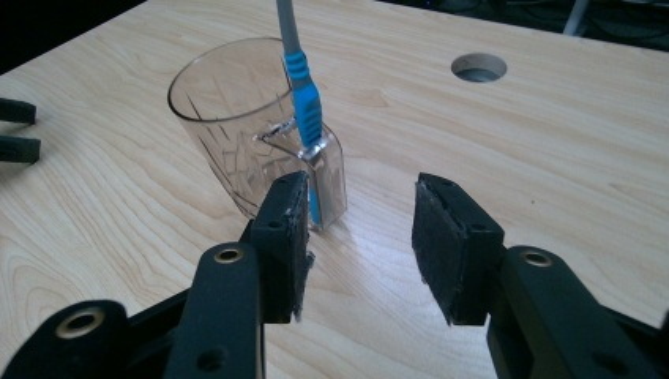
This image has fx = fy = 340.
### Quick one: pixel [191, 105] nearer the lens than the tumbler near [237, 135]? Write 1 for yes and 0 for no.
0

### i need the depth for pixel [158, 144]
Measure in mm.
Roughly 322 mm

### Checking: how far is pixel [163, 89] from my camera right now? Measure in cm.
Roughly 38.4 cm

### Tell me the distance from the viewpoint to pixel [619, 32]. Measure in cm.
Roughly 137.8 cm

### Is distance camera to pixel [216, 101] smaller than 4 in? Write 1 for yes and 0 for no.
0

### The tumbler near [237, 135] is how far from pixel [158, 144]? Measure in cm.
Roughly 19.6 cm

